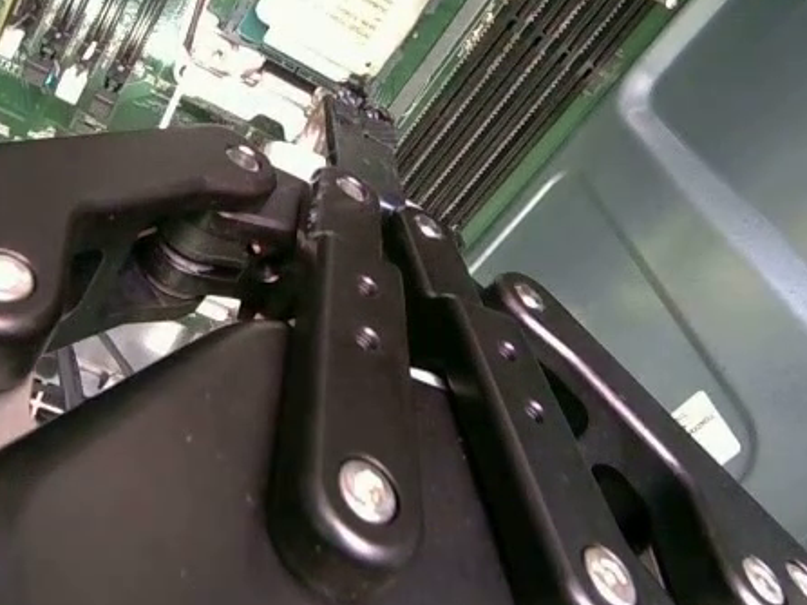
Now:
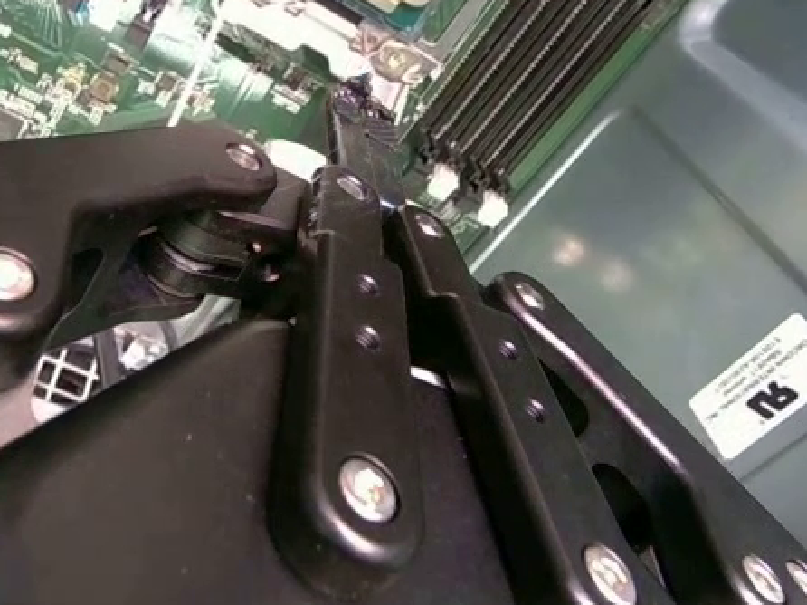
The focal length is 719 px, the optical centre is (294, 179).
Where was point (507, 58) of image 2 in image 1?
[457, 123]
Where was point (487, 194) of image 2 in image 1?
hidden
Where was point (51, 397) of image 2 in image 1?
hidden
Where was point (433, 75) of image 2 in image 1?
hidden
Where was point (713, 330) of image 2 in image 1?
hidden
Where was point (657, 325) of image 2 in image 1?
hidden
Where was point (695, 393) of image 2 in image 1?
hidden
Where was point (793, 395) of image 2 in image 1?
hidden
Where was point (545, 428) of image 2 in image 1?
on the gripper
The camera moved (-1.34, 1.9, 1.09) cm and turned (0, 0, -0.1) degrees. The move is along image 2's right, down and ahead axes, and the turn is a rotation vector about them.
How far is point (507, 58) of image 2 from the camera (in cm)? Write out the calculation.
Same point in image 1: (457, 123)
Lens distortion: small
With the camera's turn undone = (457, 123) rotated by (0, 0, 0.1) degrees = (457, 123)
Disparity in y = 123 - 58 = 65 px
Pixels from centre = 123 - 179 = -56 px
Depth = (focal length * move down - pixels from centre * move ahead) / disparity = (719 * 1.9 - (-56) * 1.09) / 65 = (1366.1 - (-61.04)) / 65 = 1427.14 / 65 = 22.0 cm
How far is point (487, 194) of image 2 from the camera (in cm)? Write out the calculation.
Same point in image 1: hidden, so can't triangulate
Estimated depth ≈ 23.4 cm
